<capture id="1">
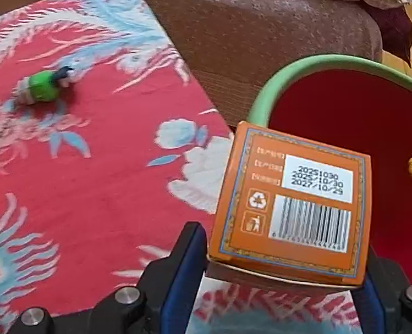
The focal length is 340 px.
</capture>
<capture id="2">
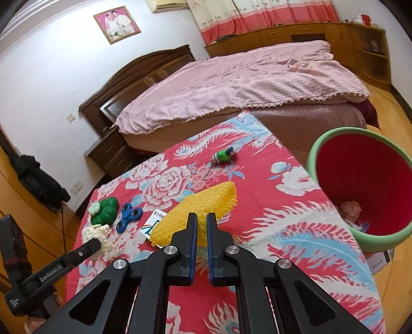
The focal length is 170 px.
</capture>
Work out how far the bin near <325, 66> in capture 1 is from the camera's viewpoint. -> I'd estimate 27.9 cm.
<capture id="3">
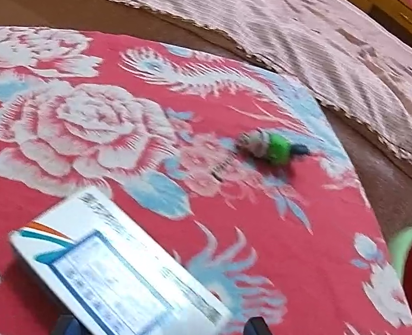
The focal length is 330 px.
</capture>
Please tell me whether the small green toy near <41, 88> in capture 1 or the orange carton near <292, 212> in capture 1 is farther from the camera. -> The small green toy is more distant.
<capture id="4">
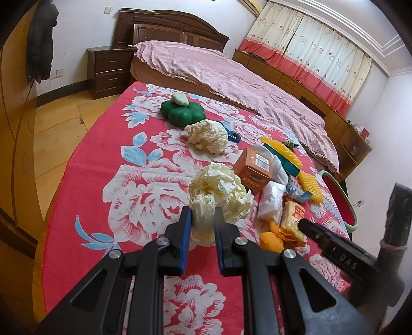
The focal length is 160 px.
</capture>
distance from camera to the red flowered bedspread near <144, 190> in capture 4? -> Roughly 17.9 cm from the viewpoint.
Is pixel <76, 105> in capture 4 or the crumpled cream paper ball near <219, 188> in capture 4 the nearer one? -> The crumpled cream paper ball near <219, 188> in capture 4 is the nearer one.
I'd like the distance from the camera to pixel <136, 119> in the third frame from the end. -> Maybe 132.2 cm.
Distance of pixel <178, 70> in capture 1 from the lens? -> The depth is 23.8 cm.
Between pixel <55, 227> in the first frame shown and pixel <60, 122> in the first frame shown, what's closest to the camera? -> Pixel <55, 227> in the first frame shown is the nearer one.
